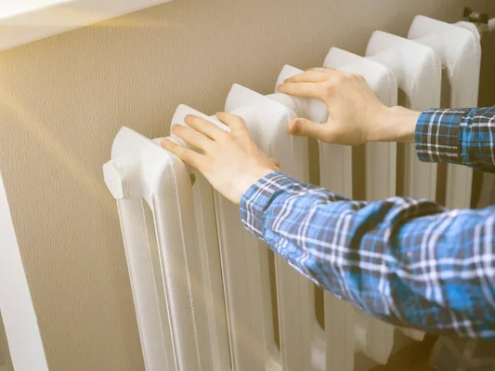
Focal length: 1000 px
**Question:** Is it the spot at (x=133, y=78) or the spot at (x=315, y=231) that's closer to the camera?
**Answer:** spot at (x=315, y=231)

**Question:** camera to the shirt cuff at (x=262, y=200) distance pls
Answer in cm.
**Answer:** 146

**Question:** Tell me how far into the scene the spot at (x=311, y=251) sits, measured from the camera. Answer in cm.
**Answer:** 139

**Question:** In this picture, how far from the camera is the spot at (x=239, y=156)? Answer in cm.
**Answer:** 153

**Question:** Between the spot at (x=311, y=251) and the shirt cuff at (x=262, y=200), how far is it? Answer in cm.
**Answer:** 12

